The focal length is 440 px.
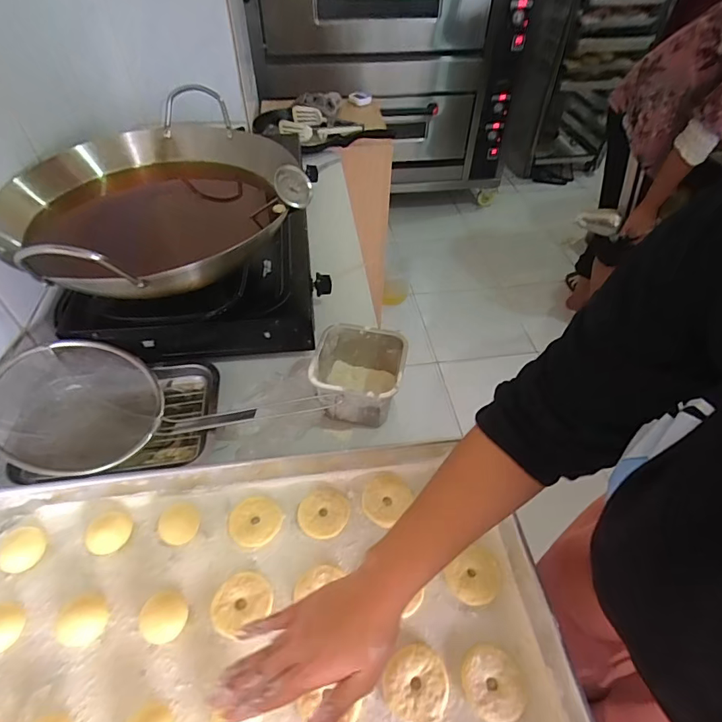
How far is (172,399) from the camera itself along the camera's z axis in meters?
0.622

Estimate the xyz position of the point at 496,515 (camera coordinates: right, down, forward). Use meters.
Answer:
(0.119, 0.135, 0.384)

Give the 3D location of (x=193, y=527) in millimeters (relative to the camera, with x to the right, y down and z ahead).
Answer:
(-191, 191, 501)

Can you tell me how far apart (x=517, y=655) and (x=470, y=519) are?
0.167 m

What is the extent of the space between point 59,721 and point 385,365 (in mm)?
504

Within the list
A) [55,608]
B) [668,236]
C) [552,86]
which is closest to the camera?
[668,236]

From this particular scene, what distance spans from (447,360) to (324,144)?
847 millimetres

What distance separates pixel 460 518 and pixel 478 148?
1837mm

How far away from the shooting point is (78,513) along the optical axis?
51.1 cm

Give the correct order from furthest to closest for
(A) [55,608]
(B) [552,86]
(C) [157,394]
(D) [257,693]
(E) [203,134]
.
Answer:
(B) [552,86], (E) [203,134], (C) [157,394], (A) [55,608], (D) [257,693]

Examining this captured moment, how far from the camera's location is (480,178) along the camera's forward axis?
80.73 inches

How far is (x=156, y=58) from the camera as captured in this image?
1031mm

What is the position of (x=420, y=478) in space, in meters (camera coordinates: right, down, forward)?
(0.074, 0.147, 0.549)

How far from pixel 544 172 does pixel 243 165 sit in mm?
2018

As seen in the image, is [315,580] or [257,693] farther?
[315,580]

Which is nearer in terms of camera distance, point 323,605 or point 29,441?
point 323,605

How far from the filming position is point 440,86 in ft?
5.793

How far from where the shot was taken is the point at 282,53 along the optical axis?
1.776 metres

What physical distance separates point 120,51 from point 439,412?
1347 millimetres

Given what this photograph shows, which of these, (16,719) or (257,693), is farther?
(16,719)

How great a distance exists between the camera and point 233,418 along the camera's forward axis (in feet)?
1.869

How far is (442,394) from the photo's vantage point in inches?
61.54

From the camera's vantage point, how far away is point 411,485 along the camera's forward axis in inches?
21.40
